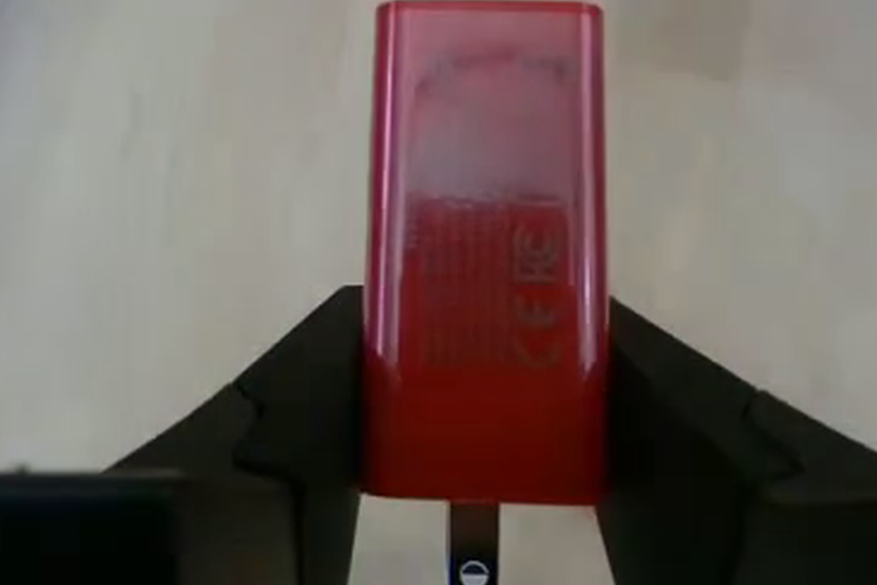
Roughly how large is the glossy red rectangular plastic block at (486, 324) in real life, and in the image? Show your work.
Real span ≈ 5.5 cm
Edge pixels: (486, 1), (486, 502)
Span in the image = 502 − 1 = 501 px
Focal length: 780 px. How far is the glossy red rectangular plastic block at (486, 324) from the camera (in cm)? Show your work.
Depth = focal length × real span / span in the image = 780 × 5.5 / 501 = 8.6 cm
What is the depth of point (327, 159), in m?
0.275
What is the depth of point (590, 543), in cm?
24.5
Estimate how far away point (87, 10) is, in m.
0.291
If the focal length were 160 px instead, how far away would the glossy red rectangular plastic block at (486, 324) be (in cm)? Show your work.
Depth = focal length × real span / span in the image = 160 × 5.5 / 501 = 1.8 cm
